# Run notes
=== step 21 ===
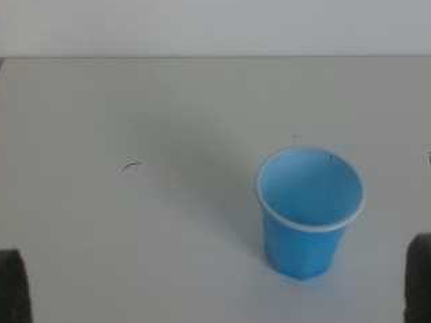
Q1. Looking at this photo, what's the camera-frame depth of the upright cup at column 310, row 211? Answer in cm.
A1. Approx. 46.4 centimeters

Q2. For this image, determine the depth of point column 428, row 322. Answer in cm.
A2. Approx. 11.0 centimeters

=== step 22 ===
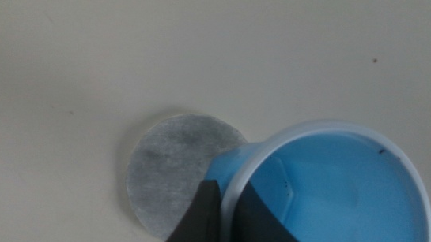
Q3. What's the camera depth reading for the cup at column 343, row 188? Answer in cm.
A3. Approx. 17.0 centimeters

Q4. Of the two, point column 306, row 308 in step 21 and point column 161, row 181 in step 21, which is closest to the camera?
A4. Point column 306, row 308 in step 21

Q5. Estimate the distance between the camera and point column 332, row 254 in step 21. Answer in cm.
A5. Approx. 42.8 centimeters

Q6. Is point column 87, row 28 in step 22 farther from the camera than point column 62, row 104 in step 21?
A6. Nope

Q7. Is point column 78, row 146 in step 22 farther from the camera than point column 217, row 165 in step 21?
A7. Nope

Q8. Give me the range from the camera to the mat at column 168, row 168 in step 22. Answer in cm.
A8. Approx. 24.4 centimeters

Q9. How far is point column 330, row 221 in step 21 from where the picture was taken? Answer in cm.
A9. Approx. 44.6 centimeters

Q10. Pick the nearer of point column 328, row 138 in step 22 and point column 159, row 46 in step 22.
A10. Point column 328, row 138 in step 22

